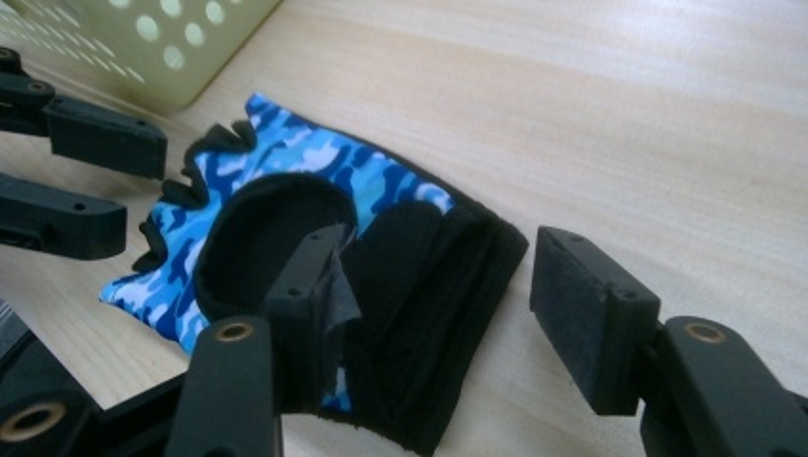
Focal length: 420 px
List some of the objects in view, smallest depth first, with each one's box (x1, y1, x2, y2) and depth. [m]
- blue camouflage glove: [101, 95, 528, 453]; 0.115 m
- beige plastic basket: [0, 0, 278, 109]; 0.178 m

